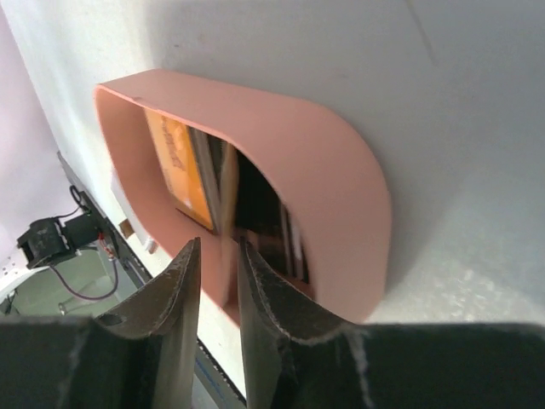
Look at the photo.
so is the yellow credit card left of the tool tip or what
Yes.
Teleop check — nudging the hand 200 mm forward, would it still be short of the yellow credit card?
No.
